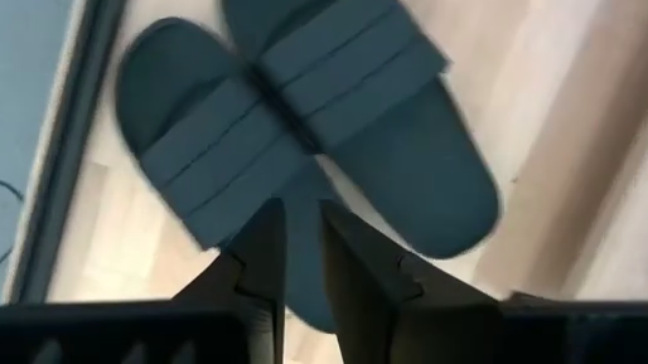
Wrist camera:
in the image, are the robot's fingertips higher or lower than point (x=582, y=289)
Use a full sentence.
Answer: The robot's fingertips are higher in the image.
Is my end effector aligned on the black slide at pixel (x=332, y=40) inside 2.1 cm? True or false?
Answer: false
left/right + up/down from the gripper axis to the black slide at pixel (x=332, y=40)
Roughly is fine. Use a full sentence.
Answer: To line the gripper up with the black slide at pixel (x=332, y=40) in its own frame, it should move 3 cm to the right and 3 cm up.
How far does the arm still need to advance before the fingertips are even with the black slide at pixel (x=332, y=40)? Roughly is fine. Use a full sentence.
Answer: Depth-wise, along the approach, the black slide at pixel (x=332, y=40) lies in front of the fingers by 13 cm.
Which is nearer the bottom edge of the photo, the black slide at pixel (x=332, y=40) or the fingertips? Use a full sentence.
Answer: The fingertips are nearer the bottom of the photo than the black slide at pixel (x=332, y=40).
